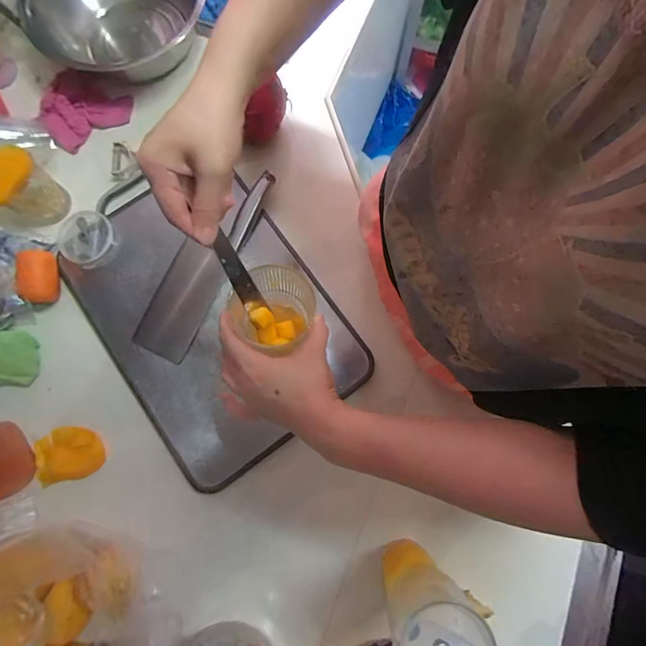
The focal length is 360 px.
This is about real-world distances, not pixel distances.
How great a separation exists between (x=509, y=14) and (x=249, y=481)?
0.54 m

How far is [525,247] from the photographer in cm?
22.5

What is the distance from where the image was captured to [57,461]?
19.09 inches

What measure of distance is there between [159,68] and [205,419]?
1.881ft

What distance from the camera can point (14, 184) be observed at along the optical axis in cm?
51.2

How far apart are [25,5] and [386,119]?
3.966 ft

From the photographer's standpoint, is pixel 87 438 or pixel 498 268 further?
pixel 87 438

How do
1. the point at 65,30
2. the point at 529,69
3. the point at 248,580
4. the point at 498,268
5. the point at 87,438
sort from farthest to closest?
the point at 65,30 → the point at 87,438 → the point at 248,580 → the point at 498,268 → the point at 529,69

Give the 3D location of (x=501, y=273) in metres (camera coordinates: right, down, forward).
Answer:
(0.124, -0.034, 0.249)

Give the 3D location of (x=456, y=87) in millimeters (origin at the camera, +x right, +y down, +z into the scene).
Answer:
(84, -149, 226)

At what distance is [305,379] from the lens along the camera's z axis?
32.9 centimetres

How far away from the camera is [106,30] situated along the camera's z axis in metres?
0.63

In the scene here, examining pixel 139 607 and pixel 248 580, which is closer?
pixel 139 607

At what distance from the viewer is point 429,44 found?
4.121 feet

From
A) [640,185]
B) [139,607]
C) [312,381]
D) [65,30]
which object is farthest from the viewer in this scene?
[65,30]

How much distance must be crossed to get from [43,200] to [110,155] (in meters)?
0.12

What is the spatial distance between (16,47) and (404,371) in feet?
2.84

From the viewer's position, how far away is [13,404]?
0.52 m

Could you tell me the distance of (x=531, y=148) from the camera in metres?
0.21

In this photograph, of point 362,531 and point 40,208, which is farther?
point 40,208

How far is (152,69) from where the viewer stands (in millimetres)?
592

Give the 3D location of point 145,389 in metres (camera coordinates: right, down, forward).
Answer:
(-0.245, 0.092, 0.494)

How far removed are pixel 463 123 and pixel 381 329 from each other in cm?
32.6
